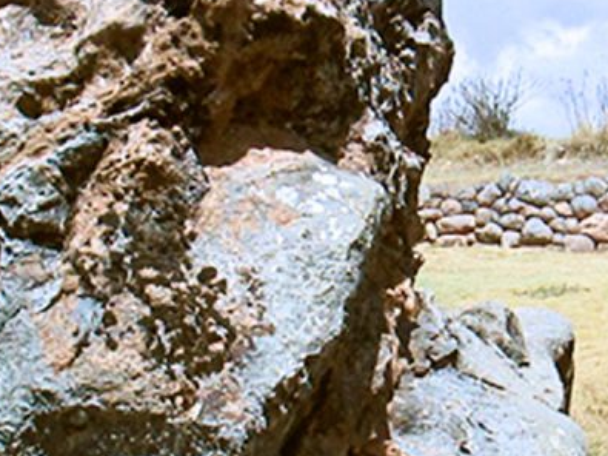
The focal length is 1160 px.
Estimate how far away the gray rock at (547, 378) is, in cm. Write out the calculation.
Endpoints: (544, 307), (560, 411)
True size ≈ 33.7 cm
Size in pixels = √((560 - 544)² + (411 - 307)²) = 105 px
Depth = focal length · true size / size in pixels = 1160 · 33.7 / 105 = 372.3 cm
